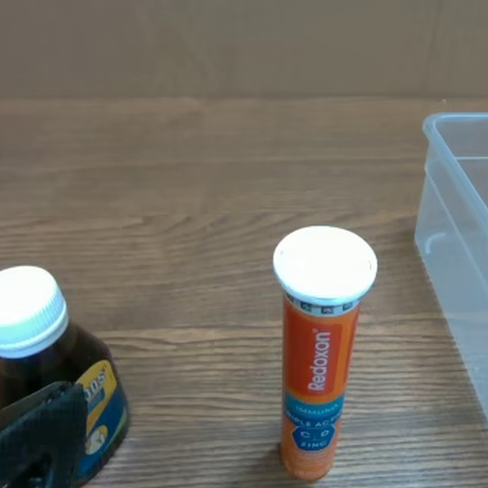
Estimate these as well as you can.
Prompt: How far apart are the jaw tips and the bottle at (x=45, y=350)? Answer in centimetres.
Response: ~12.7 cm

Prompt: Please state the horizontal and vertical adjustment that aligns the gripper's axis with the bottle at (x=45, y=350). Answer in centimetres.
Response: 9.9 cm to the left, 4.1 cm down

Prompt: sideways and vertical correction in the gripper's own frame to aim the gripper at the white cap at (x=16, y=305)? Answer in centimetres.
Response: 10.3 cm to the left, 2.0 cm down

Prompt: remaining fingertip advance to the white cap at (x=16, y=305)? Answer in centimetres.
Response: ~6.7 cm

